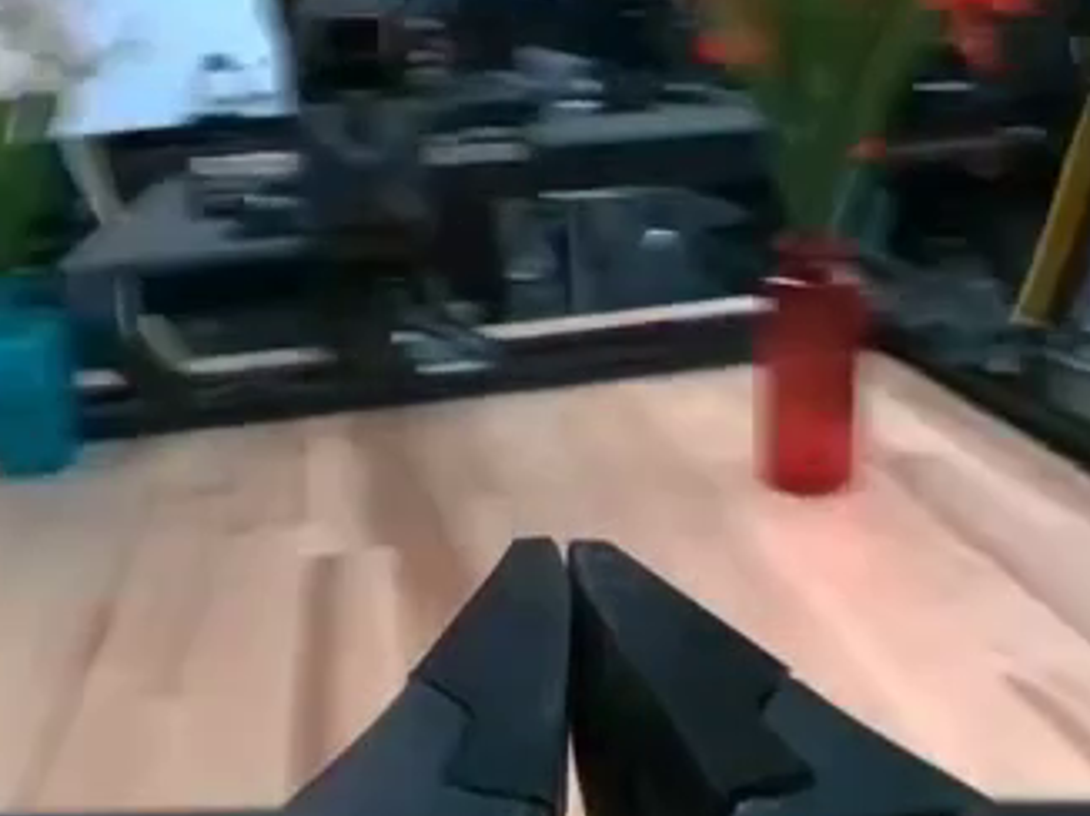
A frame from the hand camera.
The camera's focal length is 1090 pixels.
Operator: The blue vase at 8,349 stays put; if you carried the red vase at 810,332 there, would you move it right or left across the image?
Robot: left
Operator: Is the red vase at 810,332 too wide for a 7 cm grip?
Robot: No
